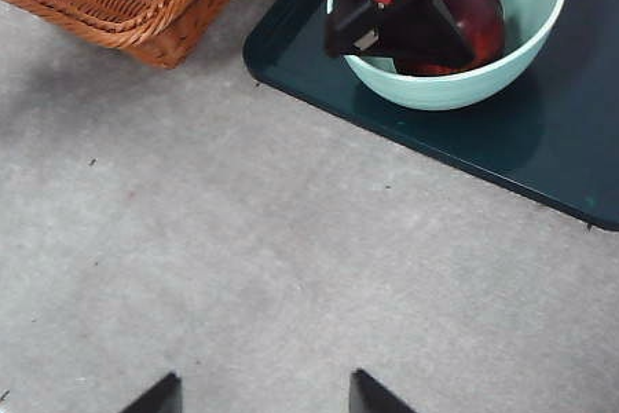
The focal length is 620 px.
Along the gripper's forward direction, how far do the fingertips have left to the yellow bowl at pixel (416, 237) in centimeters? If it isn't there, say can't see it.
can't see it
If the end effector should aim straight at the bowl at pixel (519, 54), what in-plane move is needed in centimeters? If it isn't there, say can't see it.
12.1 cm to the right; 4.9 cm up.
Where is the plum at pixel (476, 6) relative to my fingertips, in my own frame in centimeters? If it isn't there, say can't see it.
10.7 cm to the right; 7.0 cm up; 23.2 cm forward.
